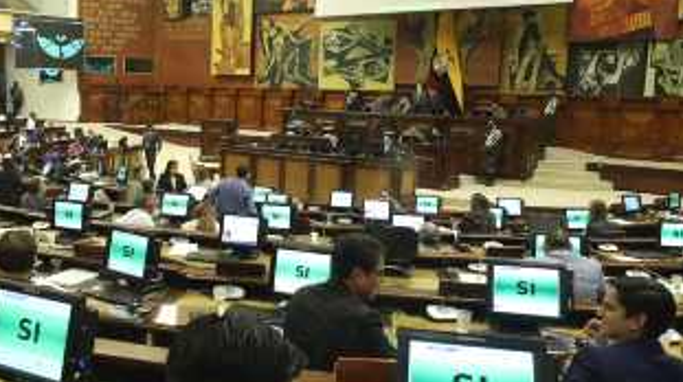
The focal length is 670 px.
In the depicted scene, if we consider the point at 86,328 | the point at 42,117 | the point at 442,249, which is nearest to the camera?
the point at 86,328

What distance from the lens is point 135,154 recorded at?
1519cm

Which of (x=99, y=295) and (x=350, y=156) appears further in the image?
(x=350, y=156)

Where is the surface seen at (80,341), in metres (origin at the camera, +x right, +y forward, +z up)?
(-0.99, 2.41, -0.58)

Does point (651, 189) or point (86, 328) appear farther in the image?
point (651, 189)

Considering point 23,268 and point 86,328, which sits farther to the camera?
point 23,268

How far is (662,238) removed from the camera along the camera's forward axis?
24.5 ft

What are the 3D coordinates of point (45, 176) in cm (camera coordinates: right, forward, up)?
(-464, 982, 21)

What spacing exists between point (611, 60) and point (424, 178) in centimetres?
474

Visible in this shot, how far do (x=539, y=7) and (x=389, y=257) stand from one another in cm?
1128

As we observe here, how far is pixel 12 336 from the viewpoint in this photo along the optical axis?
8.12 ft

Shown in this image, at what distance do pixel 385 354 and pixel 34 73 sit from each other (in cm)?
1991

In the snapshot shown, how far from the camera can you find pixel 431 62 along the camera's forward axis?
16.2m

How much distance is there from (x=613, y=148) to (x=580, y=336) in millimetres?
11179

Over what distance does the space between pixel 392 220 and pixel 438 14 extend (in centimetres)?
1004

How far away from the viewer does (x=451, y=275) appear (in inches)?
214

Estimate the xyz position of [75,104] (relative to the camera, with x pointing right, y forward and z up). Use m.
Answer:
(-8.10, 19.27, 2.66)

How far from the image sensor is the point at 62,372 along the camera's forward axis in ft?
7.76

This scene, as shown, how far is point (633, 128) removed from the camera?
14.7 m

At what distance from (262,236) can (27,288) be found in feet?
9.85

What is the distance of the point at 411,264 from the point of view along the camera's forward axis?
5.74 metres

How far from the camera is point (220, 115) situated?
63.7 feet

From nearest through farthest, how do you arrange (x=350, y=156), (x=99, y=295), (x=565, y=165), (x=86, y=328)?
(x=86, y=328)
(x=99, y=295)
(x=350, y=156)
(x=565, y=165)
